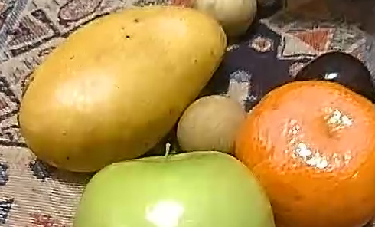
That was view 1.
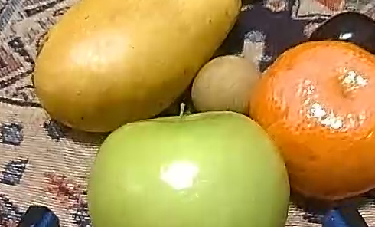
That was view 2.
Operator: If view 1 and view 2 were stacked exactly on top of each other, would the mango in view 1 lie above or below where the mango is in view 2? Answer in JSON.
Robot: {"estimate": "below"}
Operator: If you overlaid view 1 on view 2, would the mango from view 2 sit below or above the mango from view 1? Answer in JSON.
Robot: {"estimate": "above"}
